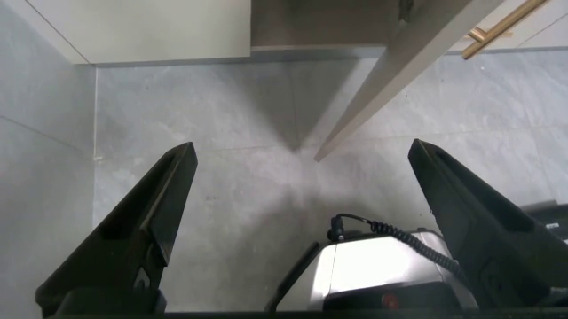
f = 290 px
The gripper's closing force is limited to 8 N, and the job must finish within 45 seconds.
At what distance from the camera does the spot at (171, 135) appear, in millimetres? 780
How far away does the spot at (216, 244) sit from the point where this was shot, in millimetres? 746
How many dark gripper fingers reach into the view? There are two dark gripper fingers.
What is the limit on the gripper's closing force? The closing force is limited to 8 N.
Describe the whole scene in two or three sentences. The camera looks down at a grey tiled floor in front of pale cabinetry, with one cabinet door standing open. Two dark gripper fingers reach in from the lower left and lower right. Between them at the bottom is a silver and black device with a coiled black cable.
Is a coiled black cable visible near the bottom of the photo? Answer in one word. Yes
i need the depth for the floor at (265, 124)
In millimetres, please. 825
